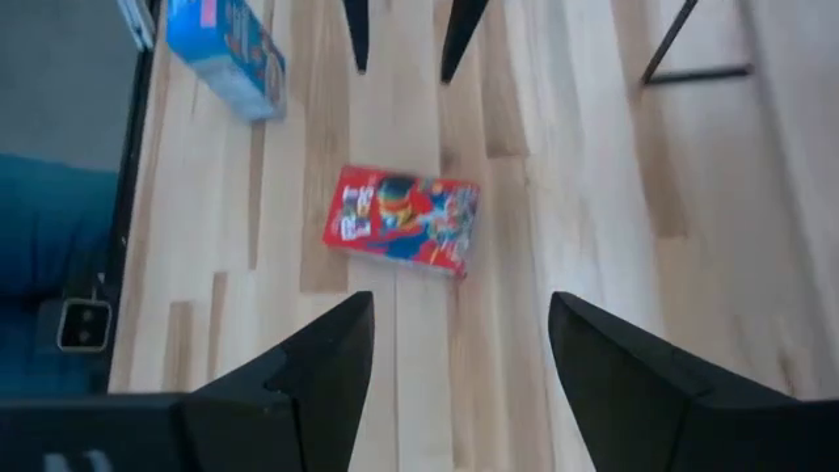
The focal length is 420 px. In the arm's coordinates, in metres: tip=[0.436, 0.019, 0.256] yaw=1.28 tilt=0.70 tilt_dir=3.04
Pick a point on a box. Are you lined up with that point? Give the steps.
Box: at (400, 218)
Spot straight below the gripper: (484, 360)
Offset right in the image ≈ -0.062 m
Offset up in the image ≈ 0.110 m
Image right, in the arm's axes = (cos(yaw), sin(yaw)) = (cos(1.28), sin(1.28)) = (0.287, 0.958)
Image up, in the arm's axes = (-sin(yaw), cos(yaw)) = (-0.958, 0.287)
Move = offset right · image right + offset up · image up = -0.062 · (0.287, 0.958) + 0.110 · (-0.958, 0.287) = (-0.123, -0.028) m
New position = tip + move = (0.436, 0.019) + (-0.123, -0.028) = (0.313, -0.009) m
Distance to move = √((-0.123)² + (-0.028)²) = 0.126 m
Lined up (within 0.02 m)? 0.126 ≥ 0.02, so no
